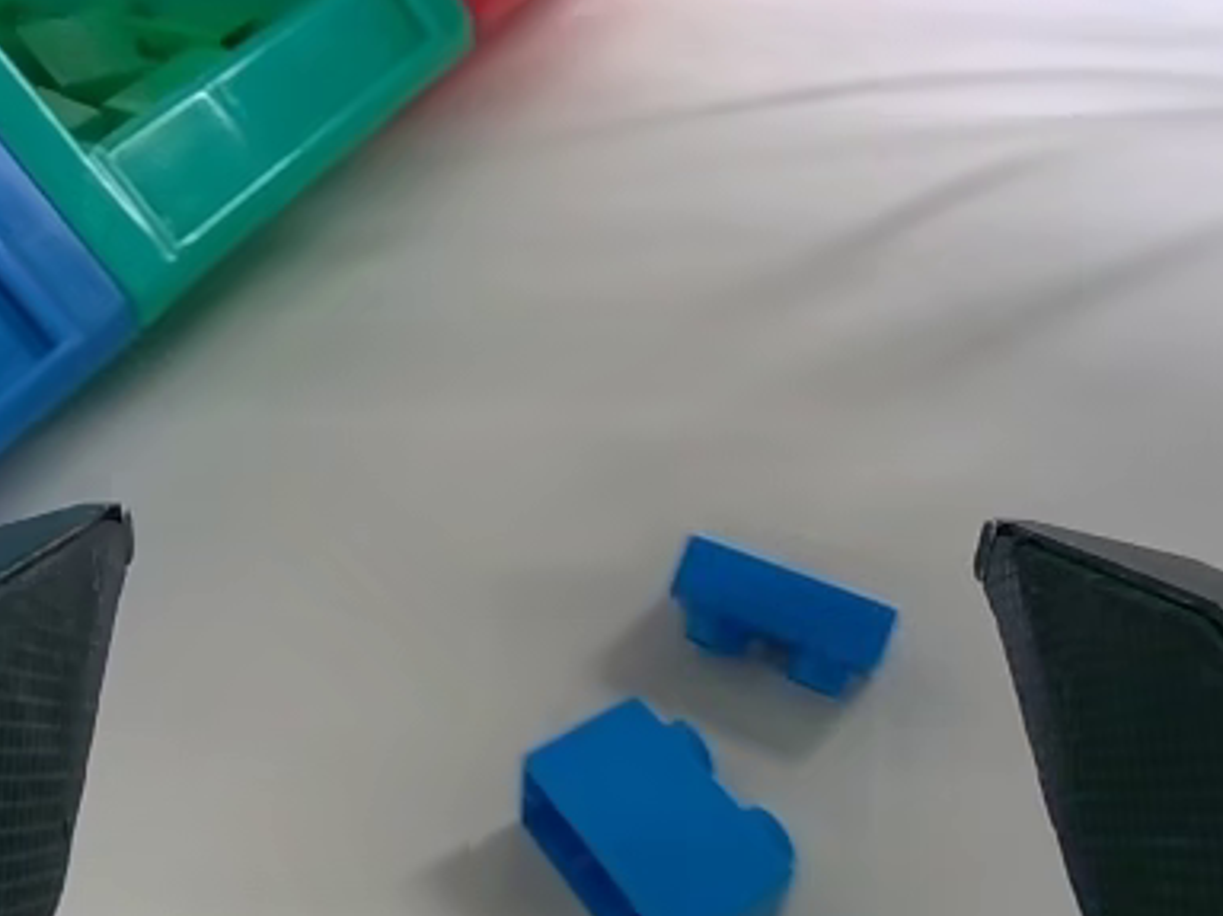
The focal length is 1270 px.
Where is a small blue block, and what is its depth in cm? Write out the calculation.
Pixel: (678, 869)
Edge pixels: (578, 898), (721, 789)
Size in pixels = sqrt((721 - 578)^2 + (898 - 789)^2) = 180 px
True size: about 2.3 cm
Depth = focal length * true size / size in pixels = 1270 * 2.3 / 180 = 16.2 cm
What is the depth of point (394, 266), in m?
0.264
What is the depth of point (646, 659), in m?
0.188
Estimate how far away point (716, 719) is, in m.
0.181
